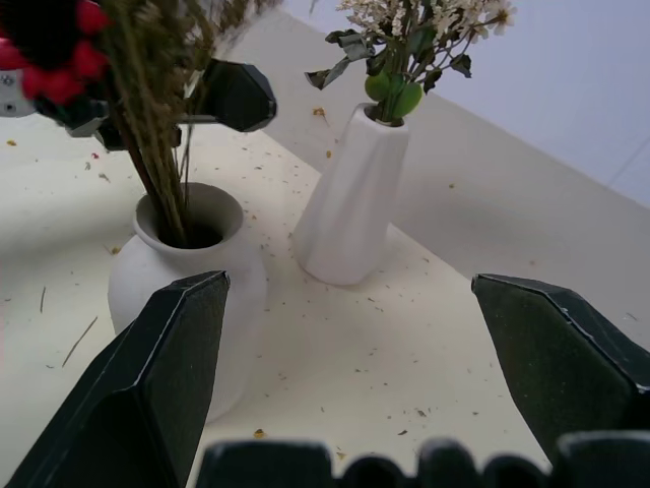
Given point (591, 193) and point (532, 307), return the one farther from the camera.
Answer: Point (591, 193), by depth.
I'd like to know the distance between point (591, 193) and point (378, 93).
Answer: Around 0.498 m.
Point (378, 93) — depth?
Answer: Around 0.259 m.
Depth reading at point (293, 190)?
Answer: Its depth is about 0.415 m.
